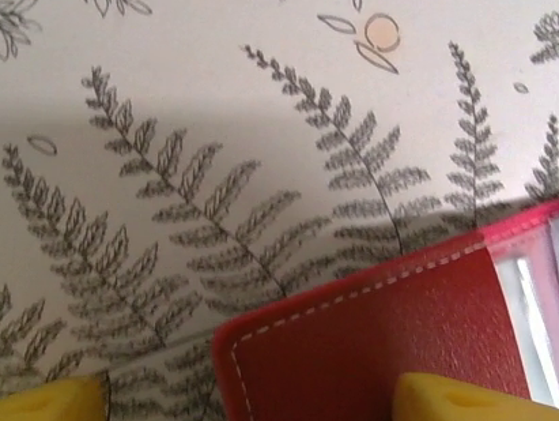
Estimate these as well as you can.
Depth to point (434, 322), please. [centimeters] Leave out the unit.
10.5
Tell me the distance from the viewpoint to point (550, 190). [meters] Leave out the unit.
0.119
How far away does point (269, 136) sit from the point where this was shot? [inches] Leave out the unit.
4.0
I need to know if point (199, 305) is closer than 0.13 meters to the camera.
Yes
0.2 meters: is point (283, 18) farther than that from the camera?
No
